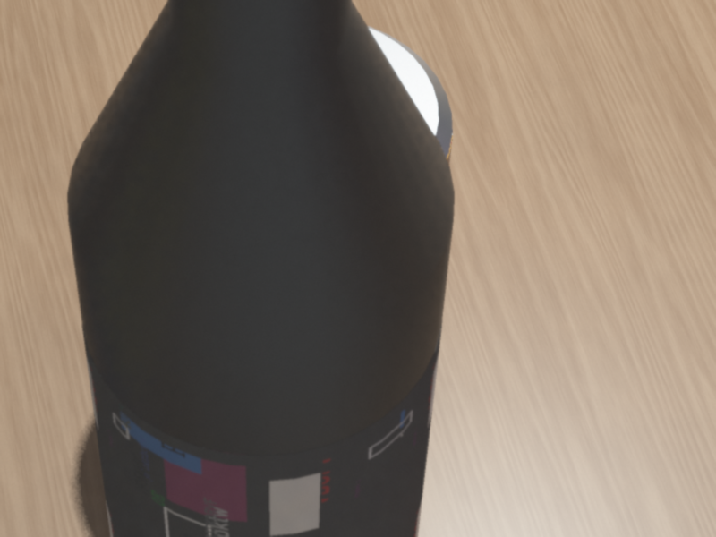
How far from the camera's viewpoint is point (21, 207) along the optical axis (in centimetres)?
62.5

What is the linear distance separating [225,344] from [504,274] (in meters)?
0.26

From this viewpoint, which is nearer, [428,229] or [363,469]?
[428,229]

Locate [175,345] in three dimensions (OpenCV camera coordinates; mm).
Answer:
(-34, 14, 374)

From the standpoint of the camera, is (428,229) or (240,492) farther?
(240,492)

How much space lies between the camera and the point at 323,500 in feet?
1.37

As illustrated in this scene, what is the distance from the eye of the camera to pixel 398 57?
0.52 metres

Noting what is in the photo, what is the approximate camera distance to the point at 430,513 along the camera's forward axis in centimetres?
56.4

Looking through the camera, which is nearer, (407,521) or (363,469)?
(363,469)

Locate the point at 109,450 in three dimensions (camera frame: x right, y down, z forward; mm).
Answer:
(-54, 39, 433)

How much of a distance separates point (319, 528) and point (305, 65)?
0.404 feet

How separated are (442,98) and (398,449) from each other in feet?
0.40

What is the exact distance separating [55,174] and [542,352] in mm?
164

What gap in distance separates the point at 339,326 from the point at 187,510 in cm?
7.3

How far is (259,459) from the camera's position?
40.0 centimetres

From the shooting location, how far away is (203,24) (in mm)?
336

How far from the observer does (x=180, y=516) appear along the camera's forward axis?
1.399 feet

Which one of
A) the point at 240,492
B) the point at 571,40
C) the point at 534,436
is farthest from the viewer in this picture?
the point at 571,40

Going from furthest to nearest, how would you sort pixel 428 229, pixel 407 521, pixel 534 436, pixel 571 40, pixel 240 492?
1. pixel 571 40
2. pixel 534 436
3. pixel 407 521
4. pixel 240 492
5. pixel 428 229

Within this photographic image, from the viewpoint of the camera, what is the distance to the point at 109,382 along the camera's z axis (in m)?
0.41

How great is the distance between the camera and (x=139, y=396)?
1.302ft

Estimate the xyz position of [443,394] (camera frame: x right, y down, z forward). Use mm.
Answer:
(25, 37, 588)

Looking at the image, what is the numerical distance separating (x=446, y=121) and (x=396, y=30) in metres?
0.17
